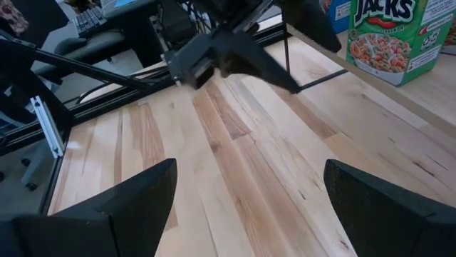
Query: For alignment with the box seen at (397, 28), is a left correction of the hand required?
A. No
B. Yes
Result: A.
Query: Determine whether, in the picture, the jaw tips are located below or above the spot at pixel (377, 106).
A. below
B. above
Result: A.
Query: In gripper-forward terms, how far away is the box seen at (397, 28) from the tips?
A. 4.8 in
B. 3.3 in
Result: A.
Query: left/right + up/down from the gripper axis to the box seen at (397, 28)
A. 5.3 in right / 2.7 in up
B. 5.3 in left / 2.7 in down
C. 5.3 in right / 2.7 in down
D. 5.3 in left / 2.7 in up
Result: A.
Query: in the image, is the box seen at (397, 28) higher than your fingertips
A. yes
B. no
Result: A.
